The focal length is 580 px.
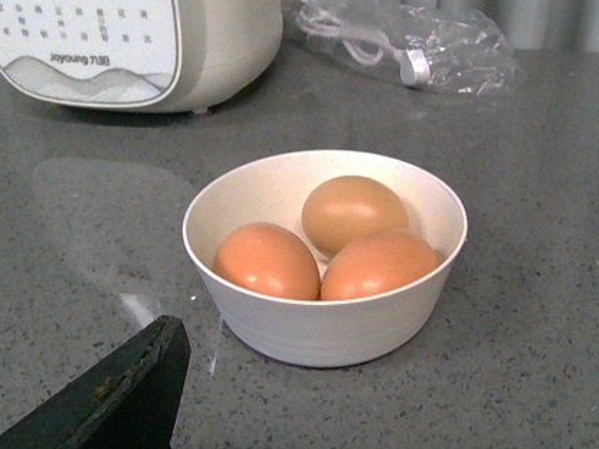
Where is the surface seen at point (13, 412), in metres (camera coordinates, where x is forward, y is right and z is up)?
(0.228, -0.106, -0.070)

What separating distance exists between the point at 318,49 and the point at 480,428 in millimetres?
466

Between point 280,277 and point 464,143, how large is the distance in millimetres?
240

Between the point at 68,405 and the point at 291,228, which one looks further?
the point at 291,228

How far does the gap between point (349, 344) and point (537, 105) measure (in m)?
0.348

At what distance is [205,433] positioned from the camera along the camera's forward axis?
0.214 meters

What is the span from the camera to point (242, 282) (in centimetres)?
22.7

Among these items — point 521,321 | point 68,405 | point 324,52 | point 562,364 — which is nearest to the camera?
point 68,405

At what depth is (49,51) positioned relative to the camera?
41.4cm

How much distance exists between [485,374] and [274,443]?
88 millimetres

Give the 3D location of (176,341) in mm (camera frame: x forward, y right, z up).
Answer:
(99, -20, -20)

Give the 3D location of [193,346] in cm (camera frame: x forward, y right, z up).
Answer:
(25.1, -4.4, -5.1)

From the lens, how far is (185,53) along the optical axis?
0.400 meters

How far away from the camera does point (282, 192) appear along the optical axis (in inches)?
11.53

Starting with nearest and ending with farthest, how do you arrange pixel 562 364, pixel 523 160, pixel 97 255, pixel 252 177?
pixel 562 364 < pixel 252 177 < pixel 97 255 < pixel 523 160

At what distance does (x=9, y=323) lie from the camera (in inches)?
10.61

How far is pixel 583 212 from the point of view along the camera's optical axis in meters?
0.324

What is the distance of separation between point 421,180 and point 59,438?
0.222m

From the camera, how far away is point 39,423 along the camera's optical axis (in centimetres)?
7.6

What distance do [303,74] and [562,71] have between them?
0.260 metres

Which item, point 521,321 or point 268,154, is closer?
point 521,321

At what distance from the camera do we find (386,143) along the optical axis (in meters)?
0.415

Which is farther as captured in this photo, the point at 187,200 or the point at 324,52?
the point at 324,52
